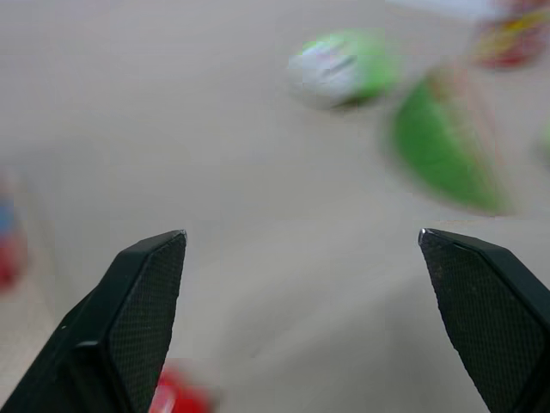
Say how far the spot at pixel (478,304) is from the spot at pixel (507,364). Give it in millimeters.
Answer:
As the crow flies, the spot at pixel (478,304) to the spot at pixel (507,364) is 13 mm.
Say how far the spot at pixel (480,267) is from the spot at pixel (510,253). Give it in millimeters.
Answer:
As the crow flies, the spot at pixel (480,267) to the spot at pixel (510,253) is 8 mm.
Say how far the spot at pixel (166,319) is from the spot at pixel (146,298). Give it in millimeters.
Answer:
As the crow flies, the spot at pixel (166,319) to the spot at pixel (146,298) is 14 mm.
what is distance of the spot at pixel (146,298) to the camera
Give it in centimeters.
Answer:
The camera sees the spot at pixel (146,298) at a depth of 7.0 cm.
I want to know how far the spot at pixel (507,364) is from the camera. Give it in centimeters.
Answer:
Measured from the camera, the spot at pixel (507,364) is 6.5 cm away.
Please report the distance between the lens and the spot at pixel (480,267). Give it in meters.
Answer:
Measured from the camera, the spot at pixel (480,267) is 0.073 m away.
